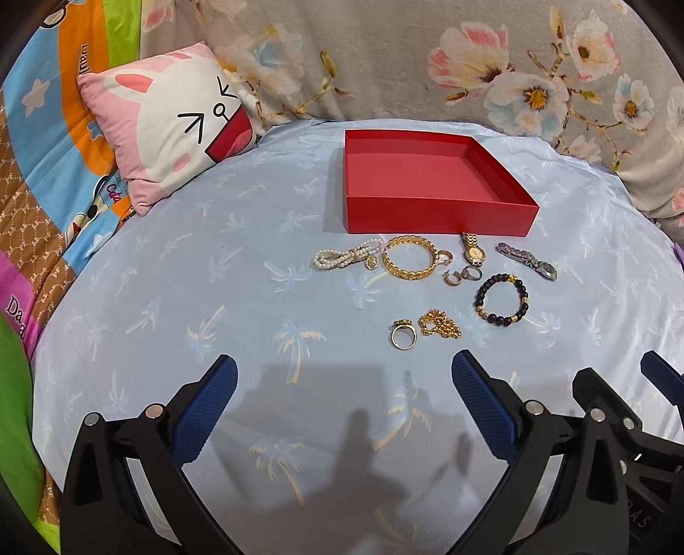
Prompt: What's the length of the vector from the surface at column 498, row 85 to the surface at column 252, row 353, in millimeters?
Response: 663 mm

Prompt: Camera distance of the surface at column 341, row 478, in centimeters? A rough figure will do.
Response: 13 cm

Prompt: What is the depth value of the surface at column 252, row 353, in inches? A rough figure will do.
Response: 8 in

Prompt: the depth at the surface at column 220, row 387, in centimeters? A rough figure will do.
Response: 9 cm

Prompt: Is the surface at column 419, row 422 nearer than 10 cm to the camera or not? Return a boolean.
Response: false

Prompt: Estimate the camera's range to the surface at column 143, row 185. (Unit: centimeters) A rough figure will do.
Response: 36 cm

